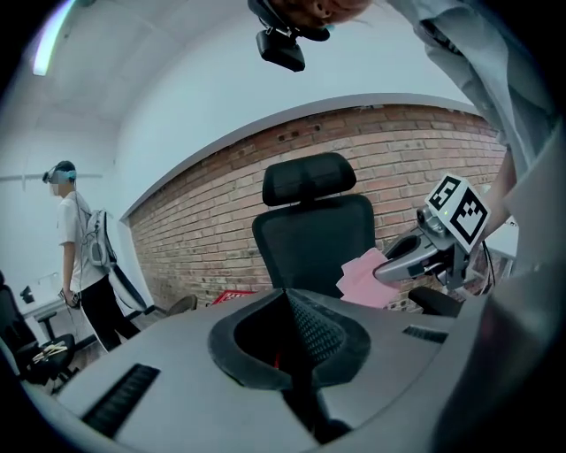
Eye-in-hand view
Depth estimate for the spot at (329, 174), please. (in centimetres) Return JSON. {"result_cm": 46.6}
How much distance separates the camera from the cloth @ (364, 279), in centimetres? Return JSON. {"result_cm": 18.3}
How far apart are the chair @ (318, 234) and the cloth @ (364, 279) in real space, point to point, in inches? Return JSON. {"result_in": 13.5}
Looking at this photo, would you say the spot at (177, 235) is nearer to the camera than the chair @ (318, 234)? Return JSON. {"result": false}
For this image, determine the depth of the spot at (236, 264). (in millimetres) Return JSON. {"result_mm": 794}
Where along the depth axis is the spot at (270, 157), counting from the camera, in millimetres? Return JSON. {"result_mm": 650}
